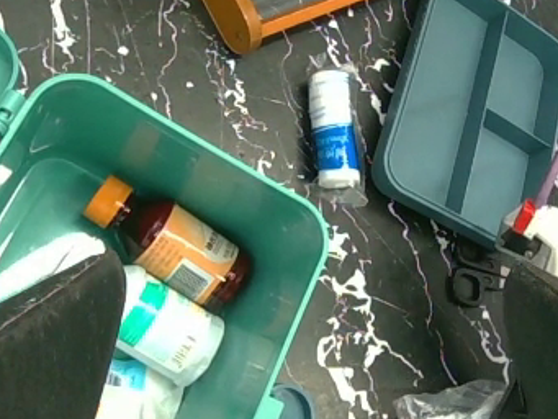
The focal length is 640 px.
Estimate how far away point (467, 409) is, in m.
0.477
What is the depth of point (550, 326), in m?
0.118
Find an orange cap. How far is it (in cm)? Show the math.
Pixel: (105, 205)
Edges: (94, 221), (121, 180)
Span in the image = √((121 − 94)² + (221 − 180)²) = 49 px
True span ≈ 2.8 cm
Distance from the camera = focal length × true span / span in the image = 640 × 2.8 / 49 = 36.6 cm
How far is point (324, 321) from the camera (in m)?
0.452
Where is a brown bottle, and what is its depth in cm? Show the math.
Pixel: (171, 243)
Edges: (97, 193), (238, 291)
Span in the image = √((238 − 97)² + (291 − 193)²) = 172 px
True span ≈ 9.9 cm
Distance from the camera = focal length × true span / span in the image = 640 × 9.9 / 172 = 36.8 cm
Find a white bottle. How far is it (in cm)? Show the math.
Pixel: (167, 331)
Edges: (139, 358), (180, 295)
Span in the image = √((180 − 139)² + (358 − 295)²) = 75 px
True span ≈ 4.1 cm
Distance from the camera = focal length × true span / span in the image = 640 × 4.1 / 75 = 35.0 cm
